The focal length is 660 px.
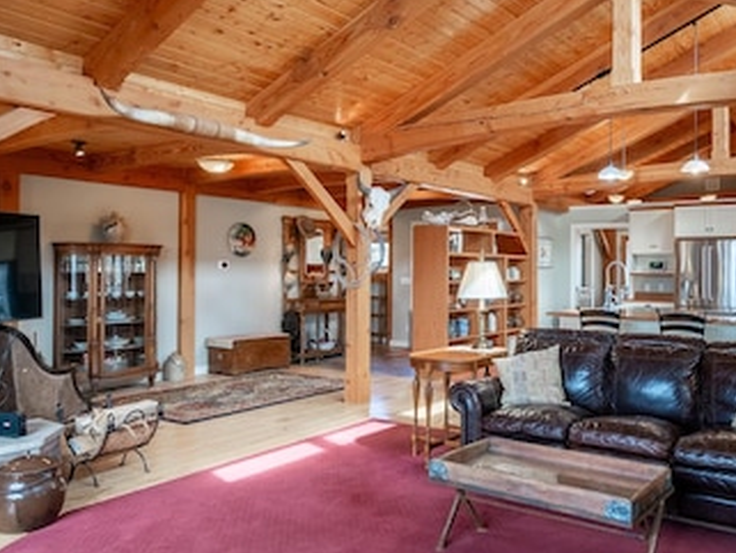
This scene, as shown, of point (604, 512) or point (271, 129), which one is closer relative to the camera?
point (604, 512)

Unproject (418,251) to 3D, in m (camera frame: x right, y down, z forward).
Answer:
(0.72, -0.34, 8.85)

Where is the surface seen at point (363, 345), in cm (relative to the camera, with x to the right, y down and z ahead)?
(-1, 69, 674)

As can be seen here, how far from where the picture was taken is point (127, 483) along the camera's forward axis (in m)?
4.46

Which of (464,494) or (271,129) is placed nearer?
(464,494)

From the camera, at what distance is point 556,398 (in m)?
4.23

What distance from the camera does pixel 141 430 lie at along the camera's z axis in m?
4.59

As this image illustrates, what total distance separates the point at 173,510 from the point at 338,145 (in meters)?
3.68

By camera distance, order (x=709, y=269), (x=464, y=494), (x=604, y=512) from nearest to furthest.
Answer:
(x=604, y=512) → (x=464, y=494) → (x=709, y=269)

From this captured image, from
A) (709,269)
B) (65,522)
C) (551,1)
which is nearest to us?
(65,522)

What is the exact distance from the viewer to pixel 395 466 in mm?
4566

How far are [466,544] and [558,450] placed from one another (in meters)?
0.67

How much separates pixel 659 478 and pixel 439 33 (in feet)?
13.0

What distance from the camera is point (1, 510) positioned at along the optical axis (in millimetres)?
3668

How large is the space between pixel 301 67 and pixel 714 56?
4.28m

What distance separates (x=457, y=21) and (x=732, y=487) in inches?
155

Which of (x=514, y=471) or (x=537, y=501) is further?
(x=514, y=471)

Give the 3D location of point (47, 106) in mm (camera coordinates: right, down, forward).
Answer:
(-1984, -1073, 4465)

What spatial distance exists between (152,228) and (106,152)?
1279mm

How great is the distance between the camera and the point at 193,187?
8.75 meters

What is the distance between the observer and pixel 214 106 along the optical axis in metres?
5.46

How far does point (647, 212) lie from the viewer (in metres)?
9.12

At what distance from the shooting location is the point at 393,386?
758cm
